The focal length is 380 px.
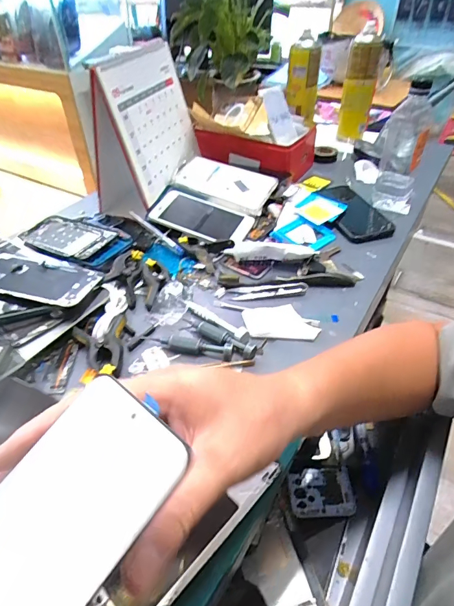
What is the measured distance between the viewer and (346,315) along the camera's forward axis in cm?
47.6

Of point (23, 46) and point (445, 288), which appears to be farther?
point (23, 46)

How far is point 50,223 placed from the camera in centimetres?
62.4

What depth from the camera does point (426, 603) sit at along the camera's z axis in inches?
11.10

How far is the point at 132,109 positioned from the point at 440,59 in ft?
8.174

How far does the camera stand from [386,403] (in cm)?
33.7

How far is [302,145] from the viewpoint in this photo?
2.380 ft

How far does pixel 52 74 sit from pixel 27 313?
2.190 meters

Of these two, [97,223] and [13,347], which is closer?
[13,347]

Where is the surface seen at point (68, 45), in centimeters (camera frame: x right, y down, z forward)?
(-86.4, -140.9, 208.1)

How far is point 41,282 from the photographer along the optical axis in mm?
468

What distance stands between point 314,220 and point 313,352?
280 millimetres

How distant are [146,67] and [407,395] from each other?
2.821 ft

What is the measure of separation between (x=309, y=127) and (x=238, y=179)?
0.886ft

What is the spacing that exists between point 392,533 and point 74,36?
262.3 centimetres

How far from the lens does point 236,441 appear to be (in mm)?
202

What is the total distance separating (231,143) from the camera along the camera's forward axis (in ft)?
2.376

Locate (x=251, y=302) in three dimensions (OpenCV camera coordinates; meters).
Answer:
(0.032, -0.001, 0.493)

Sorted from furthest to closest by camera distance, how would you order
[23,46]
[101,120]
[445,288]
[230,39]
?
[23,46] > [445,288] > [230,39] > [101,120]

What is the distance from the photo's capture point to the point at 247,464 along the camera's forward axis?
201mm

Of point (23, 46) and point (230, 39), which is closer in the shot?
point (230, 39)

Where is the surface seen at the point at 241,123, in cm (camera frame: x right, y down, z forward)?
(2.8, -34.5, 73.2)

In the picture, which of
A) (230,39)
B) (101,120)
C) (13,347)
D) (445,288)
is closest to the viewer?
(13,347)
